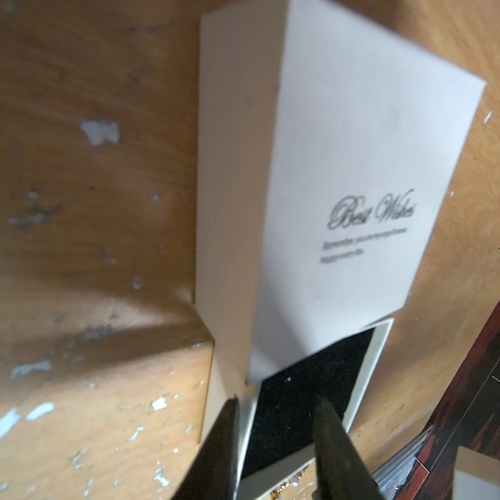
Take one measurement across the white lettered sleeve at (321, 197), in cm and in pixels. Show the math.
True size ≈ 8.1 cm
Endpoints: (197, 195), (443, 200)
Size in the image = √((443 − 197)² + (200 − 195)²) = 246 px
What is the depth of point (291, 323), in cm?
7.5
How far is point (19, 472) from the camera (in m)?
0.09
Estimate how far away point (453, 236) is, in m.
0.21
